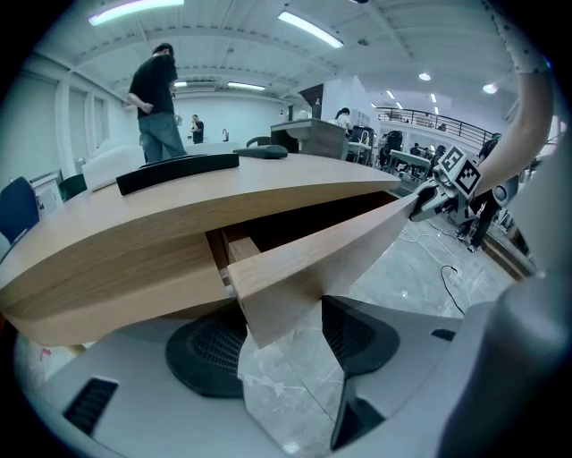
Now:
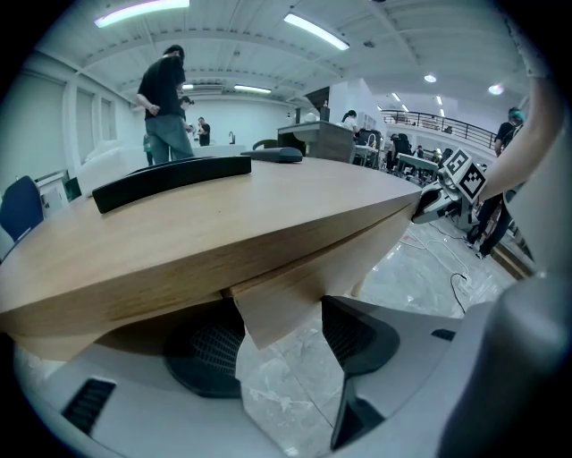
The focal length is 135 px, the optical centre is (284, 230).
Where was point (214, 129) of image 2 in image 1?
[207, 126]
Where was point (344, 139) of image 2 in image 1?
[336, 136]
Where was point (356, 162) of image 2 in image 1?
[349, 158]
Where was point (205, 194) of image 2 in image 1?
[204, 180]
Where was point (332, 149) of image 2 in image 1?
[323, 146]
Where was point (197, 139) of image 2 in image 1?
[190, 137]
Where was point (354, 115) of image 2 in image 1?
[347, 113]
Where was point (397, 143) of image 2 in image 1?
[390, 140]
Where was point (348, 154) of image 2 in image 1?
[340, 151]
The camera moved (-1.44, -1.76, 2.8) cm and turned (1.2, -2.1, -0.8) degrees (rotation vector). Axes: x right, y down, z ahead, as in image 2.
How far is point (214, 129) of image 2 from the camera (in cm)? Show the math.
In image 1: (207, 126)
Lens distortion: too large to triangulate
Depth by eye ≈ 394.8 cm
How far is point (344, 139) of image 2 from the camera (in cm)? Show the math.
In image 1: (336, 136)
Lens distortion: too large to triangulate
Depth by eye ≈ 109.9 cm
